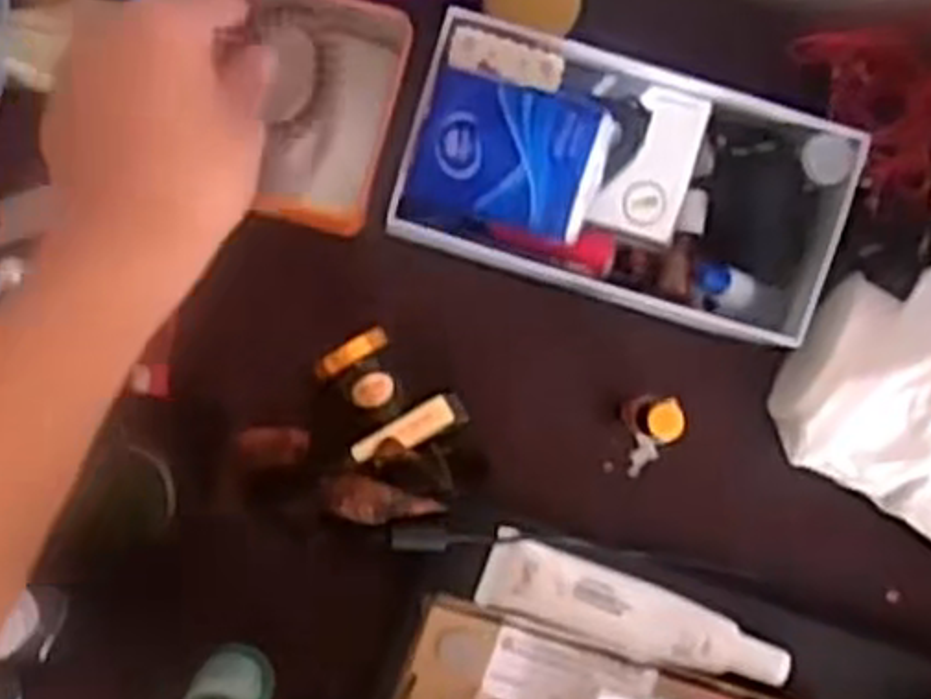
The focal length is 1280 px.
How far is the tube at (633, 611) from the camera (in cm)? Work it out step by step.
Edge pixels: (482, 565), (790, 675)
Real size: about 15.1 cm
Size in the image = sqrt((790 - 482)^2 + (675 - 565)^2) = 327 px
Distance from the camera = focal length * real size / size in the image = 1280 * 15.1 / 327 = 59.1 cm
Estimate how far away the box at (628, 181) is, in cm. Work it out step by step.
Edge pixels: (412, 118), (837, 250)
Real size: about 19.4 cm
Size in the image = sqrt((837 - 412)^2 + (250 - 118)^2) = 445 px
Distance from the camera = focal length * real size / size in the image = 1280 * 19.4 / 445 = 55.8 cm
